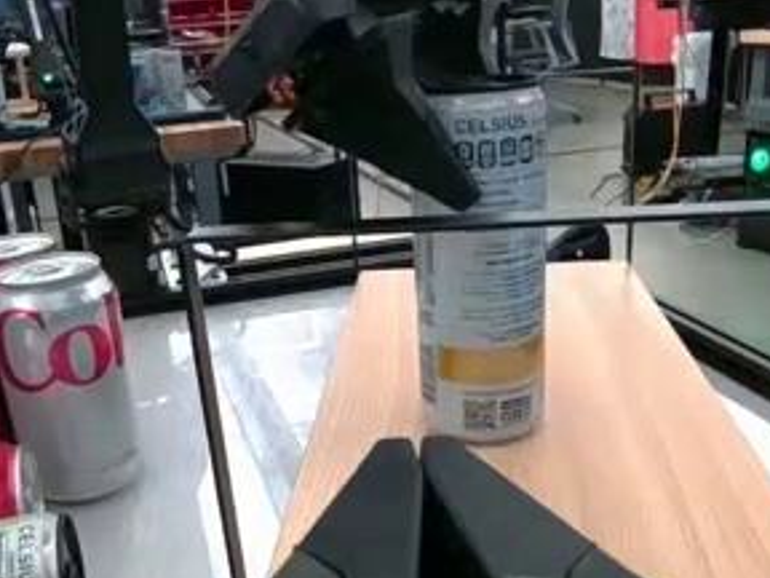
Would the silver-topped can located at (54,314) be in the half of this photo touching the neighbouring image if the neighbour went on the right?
no
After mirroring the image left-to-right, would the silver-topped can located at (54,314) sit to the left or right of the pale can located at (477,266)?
right
